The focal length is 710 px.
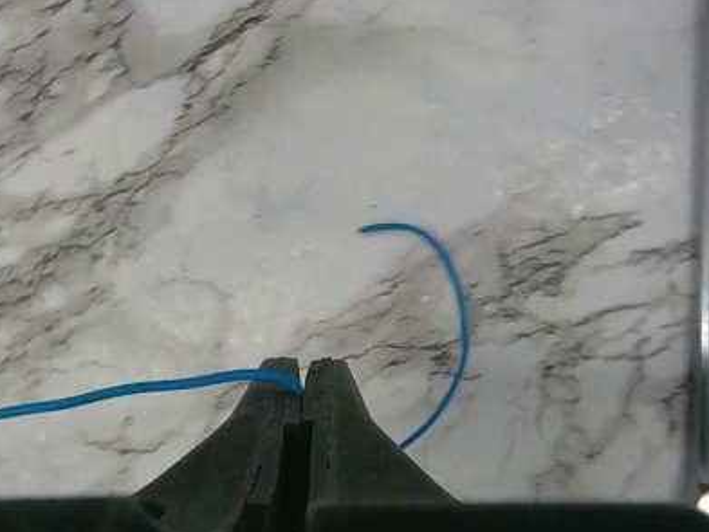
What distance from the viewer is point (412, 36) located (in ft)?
0.707

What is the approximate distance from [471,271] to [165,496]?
143 millimetres

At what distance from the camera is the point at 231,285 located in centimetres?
22.3

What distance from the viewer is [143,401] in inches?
8.94

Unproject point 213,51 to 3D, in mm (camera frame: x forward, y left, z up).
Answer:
(230, 46, 69)

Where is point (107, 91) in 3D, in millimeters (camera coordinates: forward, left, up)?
(238, 83, 59)

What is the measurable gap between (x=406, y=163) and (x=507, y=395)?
0.074 m

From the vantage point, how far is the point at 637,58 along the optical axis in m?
0.201

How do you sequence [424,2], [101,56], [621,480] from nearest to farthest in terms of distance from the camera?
1. [621,480]
2. [424,2]
3. [101,56]

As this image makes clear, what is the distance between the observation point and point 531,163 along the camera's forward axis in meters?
0.206

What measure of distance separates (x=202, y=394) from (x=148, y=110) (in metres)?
0.095

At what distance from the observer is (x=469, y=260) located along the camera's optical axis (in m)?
0.207

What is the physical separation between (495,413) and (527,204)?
0.061 m

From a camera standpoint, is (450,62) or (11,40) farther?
(11,40)

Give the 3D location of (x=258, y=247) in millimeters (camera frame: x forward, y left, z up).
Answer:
(222, 30, 6)

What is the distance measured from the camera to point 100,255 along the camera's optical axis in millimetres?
234

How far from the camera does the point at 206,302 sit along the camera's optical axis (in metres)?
0.225

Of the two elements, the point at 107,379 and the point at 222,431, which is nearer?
the point at 222,431

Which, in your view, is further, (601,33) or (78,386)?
(78,386)

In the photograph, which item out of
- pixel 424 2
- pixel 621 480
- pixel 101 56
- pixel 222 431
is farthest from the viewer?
pixel 101 56

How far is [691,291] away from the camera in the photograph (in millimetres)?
194

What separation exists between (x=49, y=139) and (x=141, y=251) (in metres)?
0.053

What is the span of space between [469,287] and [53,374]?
141 mm
